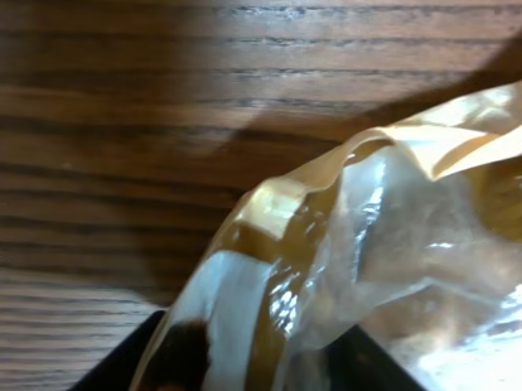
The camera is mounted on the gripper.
The gripper-frame move from the fingertips to the snack packet at x=441, y=239 is 5 cm right, 2 cm up and 1 cm forward.
